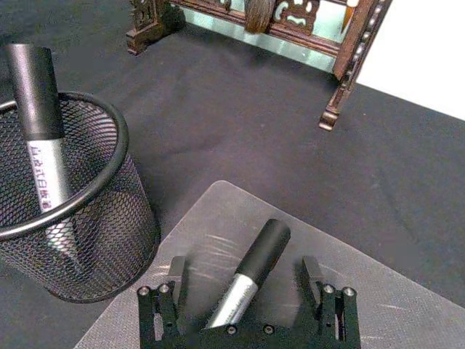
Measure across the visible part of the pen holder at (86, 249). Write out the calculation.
Real size ≈ 12.5 cm
Edges: (79, 93), (79, 302)
Size in pixels = 302 - 93 = 209 px
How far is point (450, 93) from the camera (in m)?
0.29
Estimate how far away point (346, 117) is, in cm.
29.8
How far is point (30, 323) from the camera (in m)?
0.17
